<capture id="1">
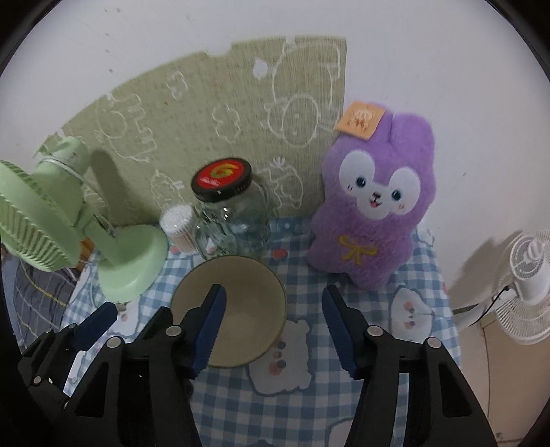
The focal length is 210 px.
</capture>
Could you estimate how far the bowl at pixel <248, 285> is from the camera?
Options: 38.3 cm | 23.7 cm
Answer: 23.7 cm
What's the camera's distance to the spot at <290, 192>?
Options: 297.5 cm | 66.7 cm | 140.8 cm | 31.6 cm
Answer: 31.6 cm
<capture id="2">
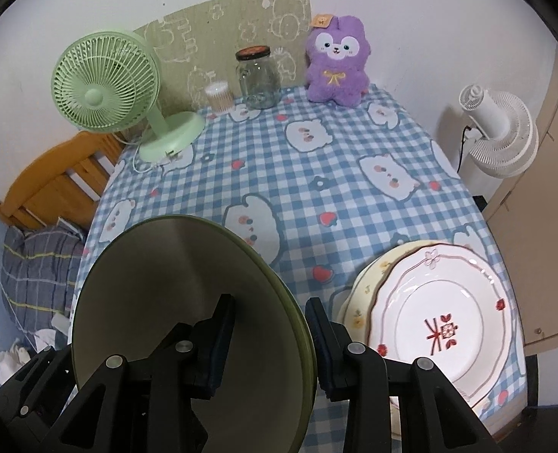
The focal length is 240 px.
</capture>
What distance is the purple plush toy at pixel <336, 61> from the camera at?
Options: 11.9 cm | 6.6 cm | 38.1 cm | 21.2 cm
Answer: 38.1 cm
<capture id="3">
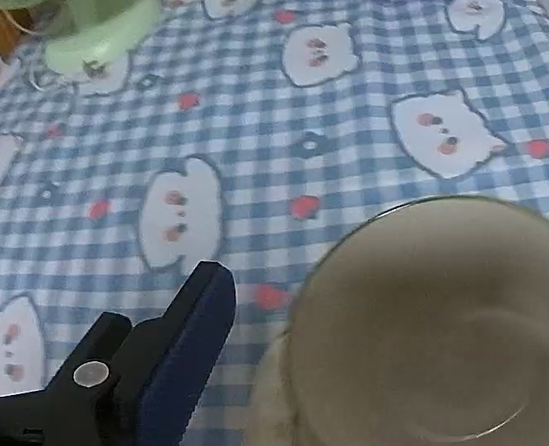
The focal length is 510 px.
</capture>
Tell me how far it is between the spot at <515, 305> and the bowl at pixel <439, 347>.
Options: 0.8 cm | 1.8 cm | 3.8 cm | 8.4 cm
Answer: 3.8 cm
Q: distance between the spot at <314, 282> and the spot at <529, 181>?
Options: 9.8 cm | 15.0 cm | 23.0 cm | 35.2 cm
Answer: 23.0 cm
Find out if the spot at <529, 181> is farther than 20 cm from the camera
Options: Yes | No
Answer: Yes
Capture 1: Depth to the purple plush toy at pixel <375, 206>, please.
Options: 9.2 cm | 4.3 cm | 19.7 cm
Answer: 19.7 cm
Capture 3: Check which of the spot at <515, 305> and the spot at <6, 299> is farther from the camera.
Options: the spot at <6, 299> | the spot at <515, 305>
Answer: the spot at <6, 299>
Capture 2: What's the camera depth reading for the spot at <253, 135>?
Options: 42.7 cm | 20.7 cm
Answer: 42.7 cm
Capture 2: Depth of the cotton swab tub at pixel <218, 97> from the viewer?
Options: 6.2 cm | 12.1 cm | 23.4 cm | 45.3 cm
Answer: 45.3 cm
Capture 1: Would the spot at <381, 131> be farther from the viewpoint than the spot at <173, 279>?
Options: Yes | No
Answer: No
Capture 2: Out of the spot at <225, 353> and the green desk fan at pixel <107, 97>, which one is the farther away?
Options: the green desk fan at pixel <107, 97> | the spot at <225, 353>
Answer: the green desk fan at pixel <107, 97>
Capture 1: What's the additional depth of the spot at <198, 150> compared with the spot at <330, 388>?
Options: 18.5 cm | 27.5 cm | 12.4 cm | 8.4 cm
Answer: 8.4 cm
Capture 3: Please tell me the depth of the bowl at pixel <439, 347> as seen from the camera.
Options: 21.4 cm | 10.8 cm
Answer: 21.4 cm
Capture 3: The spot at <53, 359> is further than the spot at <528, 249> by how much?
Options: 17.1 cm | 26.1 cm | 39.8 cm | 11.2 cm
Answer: 17.1 cm
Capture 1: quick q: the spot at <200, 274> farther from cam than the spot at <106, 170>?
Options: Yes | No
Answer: No
